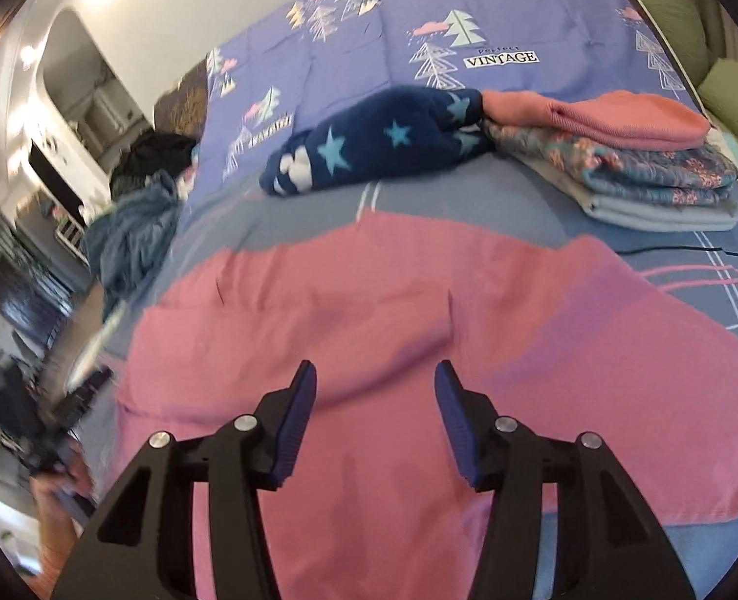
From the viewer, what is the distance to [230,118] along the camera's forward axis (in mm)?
805

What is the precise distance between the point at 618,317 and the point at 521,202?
123 millimetres

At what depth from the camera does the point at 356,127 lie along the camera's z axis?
0.28 meters

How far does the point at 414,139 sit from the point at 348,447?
266 mm

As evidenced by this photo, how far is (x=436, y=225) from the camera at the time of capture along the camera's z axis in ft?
0.70

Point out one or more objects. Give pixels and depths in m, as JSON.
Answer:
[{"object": "navy star-patterned garment", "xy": [373, 140], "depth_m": 0.278}]

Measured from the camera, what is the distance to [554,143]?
0.513ft

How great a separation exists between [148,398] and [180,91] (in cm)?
135.3

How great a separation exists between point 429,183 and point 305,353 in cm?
19.3

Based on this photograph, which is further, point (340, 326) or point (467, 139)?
point (467, 139)

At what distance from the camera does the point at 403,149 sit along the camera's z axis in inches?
10.59

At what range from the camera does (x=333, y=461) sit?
0.15 metres

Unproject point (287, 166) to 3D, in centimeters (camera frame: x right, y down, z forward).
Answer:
(-12.1, -19.5, 40.1)

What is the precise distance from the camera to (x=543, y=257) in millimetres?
161

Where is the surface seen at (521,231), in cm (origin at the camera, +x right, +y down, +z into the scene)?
(10.8, -4.8, 19.0)

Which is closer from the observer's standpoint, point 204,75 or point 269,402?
point 269,402

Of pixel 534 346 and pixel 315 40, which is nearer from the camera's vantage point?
pixel 534 346

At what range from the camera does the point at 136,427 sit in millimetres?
227
